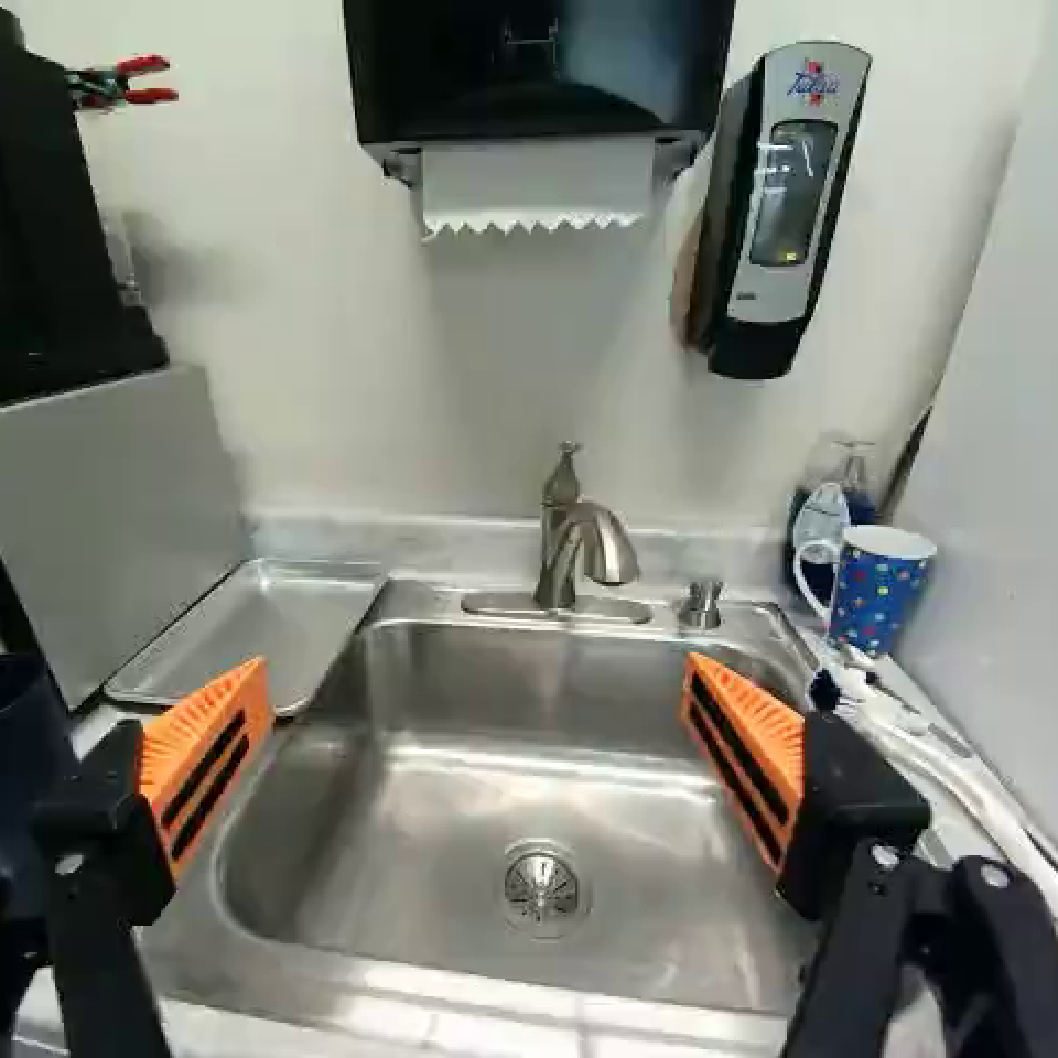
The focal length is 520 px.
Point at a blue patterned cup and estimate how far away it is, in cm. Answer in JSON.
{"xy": [884, 563], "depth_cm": 52.1}
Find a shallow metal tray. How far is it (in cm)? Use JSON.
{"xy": [292, 616], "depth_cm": 66.6}
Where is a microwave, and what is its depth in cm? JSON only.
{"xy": [51, 527], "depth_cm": 43.8}
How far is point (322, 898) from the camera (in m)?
0.532
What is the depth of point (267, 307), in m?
0.659
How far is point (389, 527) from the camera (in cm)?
75.0
